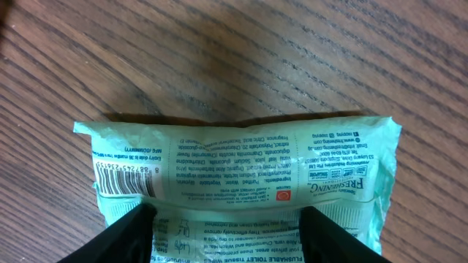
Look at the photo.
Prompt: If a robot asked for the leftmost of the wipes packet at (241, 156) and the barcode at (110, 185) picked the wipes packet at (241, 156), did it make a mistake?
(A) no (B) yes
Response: (B) yes

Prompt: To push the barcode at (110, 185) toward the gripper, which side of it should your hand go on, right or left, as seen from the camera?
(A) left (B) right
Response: (A) left

